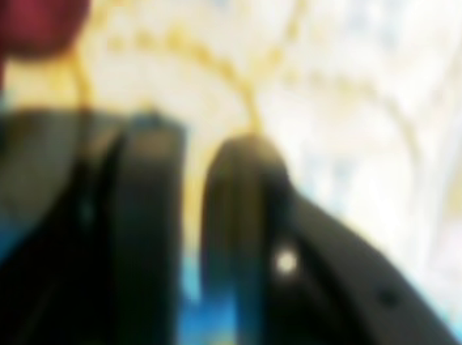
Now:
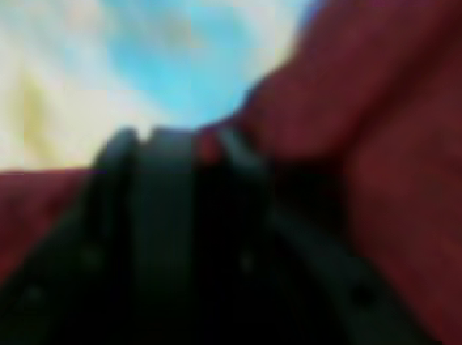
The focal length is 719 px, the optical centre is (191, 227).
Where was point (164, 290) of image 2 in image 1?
moved
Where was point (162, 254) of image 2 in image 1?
moved
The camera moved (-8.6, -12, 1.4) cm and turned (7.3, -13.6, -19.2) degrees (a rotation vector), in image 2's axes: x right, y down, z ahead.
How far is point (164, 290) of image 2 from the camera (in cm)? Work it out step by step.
Same point in image 1: it moved, so can't triangulate
Depth by eye ≈ 9.4 cm
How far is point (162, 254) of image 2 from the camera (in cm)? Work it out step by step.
Same point in image 1: it moved, so can't triangulate
Depth by eye ≈ 9.4 cm
